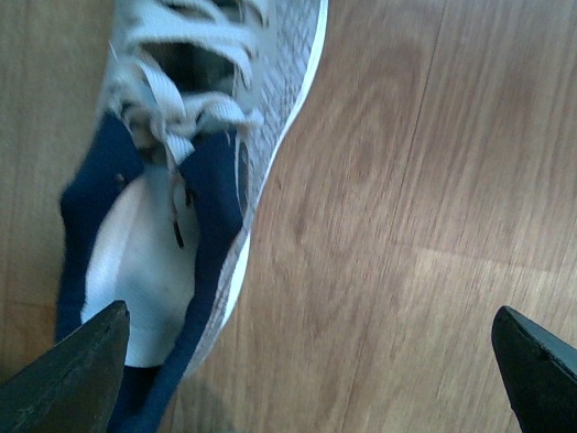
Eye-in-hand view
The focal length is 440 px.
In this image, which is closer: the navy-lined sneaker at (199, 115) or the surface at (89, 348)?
the surface at (89, 348)
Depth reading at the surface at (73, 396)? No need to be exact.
0.07 metres
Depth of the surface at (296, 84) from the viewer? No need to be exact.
0.19 metres
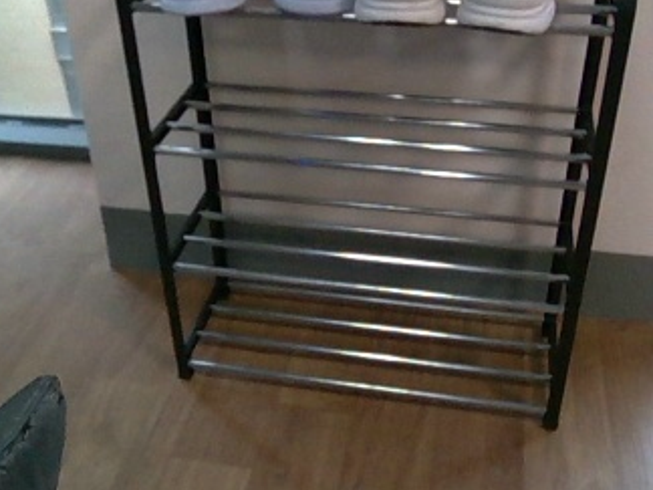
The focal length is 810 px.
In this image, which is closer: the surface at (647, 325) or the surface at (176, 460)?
the surface at (176, 460)
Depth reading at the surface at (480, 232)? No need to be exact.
1.15 metres
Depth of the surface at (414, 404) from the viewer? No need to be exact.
1.08 metres
